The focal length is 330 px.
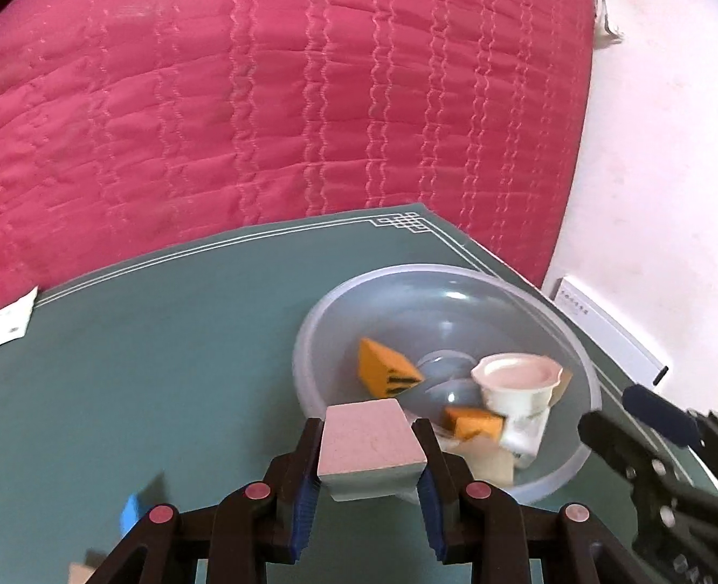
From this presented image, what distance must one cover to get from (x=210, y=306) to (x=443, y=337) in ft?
0.731

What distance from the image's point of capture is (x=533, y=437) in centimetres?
17.3

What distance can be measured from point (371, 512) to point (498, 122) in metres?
0.637

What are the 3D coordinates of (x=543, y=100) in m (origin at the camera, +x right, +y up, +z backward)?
(0.371, 0.416, -0.531)

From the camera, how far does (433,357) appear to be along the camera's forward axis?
0.253 metres

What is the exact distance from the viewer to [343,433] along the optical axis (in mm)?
102

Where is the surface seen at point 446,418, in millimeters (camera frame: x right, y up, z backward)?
(54, -77, -187)

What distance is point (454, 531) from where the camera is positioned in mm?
59

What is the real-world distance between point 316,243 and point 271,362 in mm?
203

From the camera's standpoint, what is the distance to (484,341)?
0.899 ft

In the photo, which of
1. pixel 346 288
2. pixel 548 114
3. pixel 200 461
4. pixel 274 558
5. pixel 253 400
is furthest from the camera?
pixel 548 114

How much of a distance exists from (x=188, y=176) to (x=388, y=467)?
17.47 inches

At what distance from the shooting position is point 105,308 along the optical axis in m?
0.300

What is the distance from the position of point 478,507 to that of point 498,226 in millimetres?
687

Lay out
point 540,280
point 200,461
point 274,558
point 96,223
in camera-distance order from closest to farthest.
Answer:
1. point 274,558
2. point 200,461
3. point 96,223
4. point 540,280

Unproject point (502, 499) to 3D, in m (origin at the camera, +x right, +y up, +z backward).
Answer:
(0.035, -0.050, -0.064)

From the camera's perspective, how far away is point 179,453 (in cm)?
17.8

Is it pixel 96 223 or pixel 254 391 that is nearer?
pixel 254 391

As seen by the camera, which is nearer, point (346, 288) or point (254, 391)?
point (254, 391)

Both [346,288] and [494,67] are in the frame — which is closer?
[346,288]

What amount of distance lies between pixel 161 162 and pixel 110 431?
339 millimetres

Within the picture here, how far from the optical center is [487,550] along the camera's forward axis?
4.8 centimetres

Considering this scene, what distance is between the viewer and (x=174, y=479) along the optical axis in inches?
6.36
